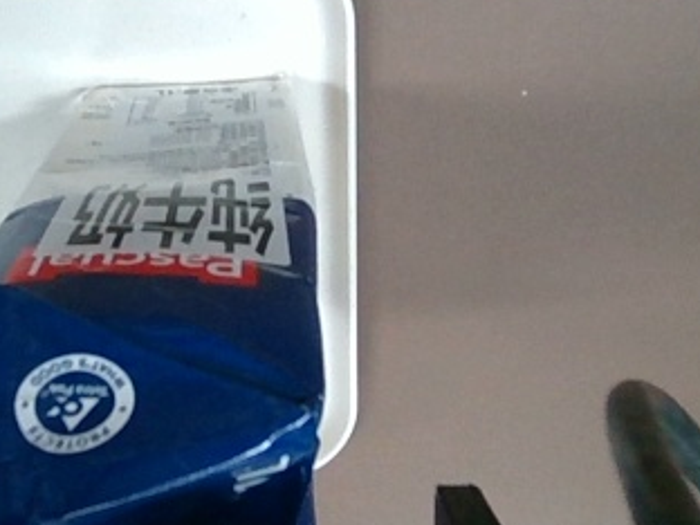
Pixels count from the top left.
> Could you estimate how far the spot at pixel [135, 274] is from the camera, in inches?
5.6
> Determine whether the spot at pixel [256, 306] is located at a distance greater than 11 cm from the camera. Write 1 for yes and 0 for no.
1
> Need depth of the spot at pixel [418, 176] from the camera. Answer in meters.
0.327
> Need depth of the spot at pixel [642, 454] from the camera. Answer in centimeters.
12.0
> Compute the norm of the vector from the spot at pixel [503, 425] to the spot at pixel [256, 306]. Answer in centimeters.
26.4
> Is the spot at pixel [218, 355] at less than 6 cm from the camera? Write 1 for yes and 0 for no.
0
